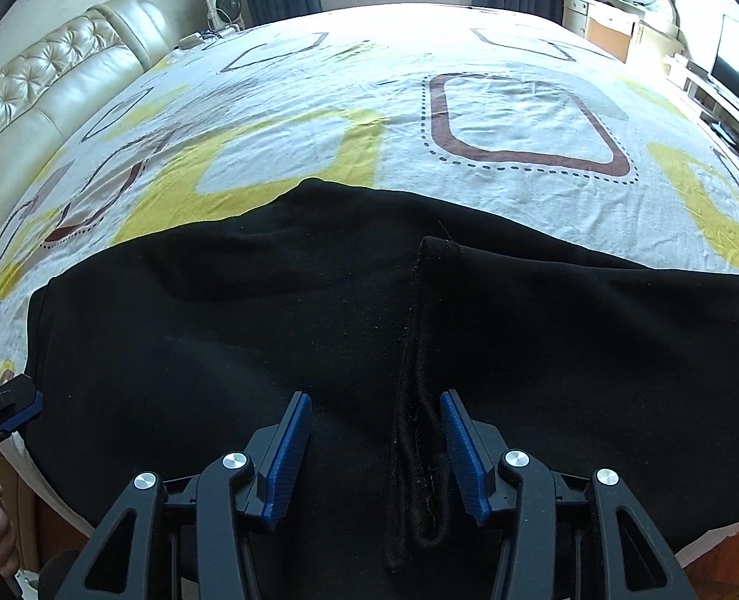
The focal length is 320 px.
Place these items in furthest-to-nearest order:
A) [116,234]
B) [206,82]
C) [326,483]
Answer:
[206,82] > [116,234] > [326,483]

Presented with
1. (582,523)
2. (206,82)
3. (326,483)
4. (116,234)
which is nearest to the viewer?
(582,523)

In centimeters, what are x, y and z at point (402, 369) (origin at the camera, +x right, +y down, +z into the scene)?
(1.3, 2.8, 12.9)

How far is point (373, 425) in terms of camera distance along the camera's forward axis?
0.12 meters

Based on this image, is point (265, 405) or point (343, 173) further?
point (343, 173)

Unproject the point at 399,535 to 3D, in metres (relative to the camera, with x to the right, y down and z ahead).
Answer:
(0.011, 0.087, 0.095)

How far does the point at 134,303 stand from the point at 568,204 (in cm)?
30.8

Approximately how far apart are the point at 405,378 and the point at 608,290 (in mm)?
112

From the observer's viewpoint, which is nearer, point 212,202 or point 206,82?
point 212,202

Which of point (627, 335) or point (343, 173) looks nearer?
point (627, 335)

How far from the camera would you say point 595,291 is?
0.13 metres

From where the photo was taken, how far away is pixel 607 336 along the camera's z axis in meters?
0.12

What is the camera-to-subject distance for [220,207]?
0.23m

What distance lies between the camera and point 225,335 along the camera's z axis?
155 millimetres

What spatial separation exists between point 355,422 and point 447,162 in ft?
0.66

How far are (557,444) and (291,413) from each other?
107mm

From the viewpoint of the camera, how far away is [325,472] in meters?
0.11

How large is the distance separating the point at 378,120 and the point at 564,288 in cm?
23.6

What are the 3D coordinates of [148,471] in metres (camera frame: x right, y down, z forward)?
(-0.111, 0.082, 0.114)

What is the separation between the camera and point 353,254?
6.63 inches

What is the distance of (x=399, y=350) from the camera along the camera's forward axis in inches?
5.34

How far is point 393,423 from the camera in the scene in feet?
0.40

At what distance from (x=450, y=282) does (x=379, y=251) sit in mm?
47
